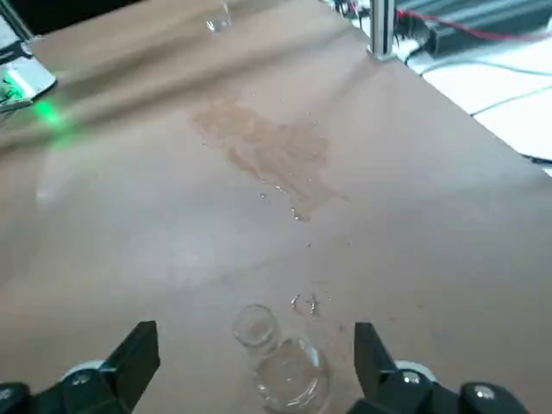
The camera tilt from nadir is 42 degrees.
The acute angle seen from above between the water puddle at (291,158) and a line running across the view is 53 degrees.
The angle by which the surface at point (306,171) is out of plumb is 89 degrees.
